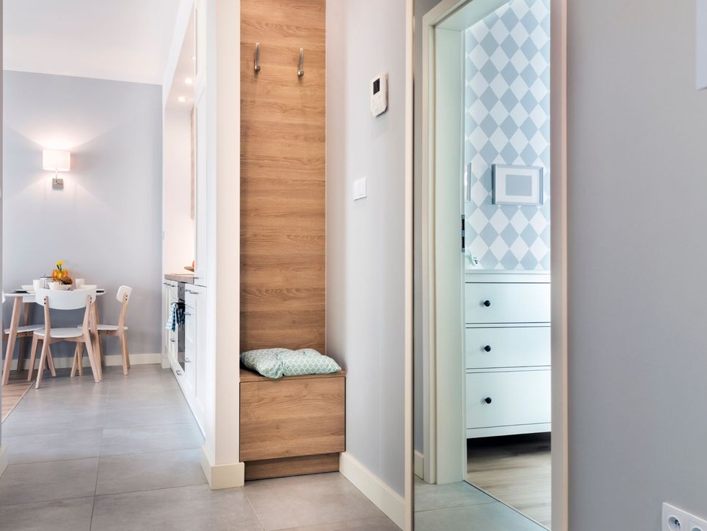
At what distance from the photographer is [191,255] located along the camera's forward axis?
6.07 m

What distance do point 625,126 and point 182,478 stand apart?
2284 millimetres

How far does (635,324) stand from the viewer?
120 centimetres

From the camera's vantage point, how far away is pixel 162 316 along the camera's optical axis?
6.09 metres

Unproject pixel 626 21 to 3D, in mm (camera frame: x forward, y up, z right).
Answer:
(1218, 486, 545)

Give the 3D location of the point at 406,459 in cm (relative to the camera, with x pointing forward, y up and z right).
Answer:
(205, -65, 18)

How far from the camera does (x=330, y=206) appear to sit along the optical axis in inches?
117

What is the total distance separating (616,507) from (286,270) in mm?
2002

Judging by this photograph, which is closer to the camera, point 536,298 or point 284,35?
point 536,298

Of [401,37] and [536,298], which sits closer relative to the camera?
[536,298]

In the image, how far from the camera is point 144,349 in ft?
19.9

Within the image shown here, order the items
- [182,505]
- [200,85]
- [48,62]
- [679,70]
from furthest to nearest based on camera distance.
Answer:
[48,62] > [200,85] > [182,505] > [679,70]

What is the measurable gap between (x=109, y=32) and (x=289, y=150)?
2.85 m

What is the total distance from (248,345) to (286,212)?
0.67m

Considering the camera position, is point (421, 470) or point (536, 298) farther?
point (421, 470)

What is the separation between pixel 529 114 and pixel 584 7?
0.25m

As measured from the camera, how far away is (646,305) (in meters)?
1.17

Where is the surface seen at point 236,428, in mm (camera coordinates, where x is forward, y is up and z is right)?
(2581, -689, -498)

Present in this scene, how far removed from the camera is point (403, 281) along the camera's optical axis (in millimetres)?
2165

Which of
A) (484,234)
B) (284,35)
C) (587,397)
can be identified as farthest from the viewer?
(284,35)

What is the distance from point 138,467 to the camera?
281 cm

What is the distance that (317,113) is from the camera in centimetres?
303

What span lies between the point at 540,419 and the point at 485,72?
0.88 meters
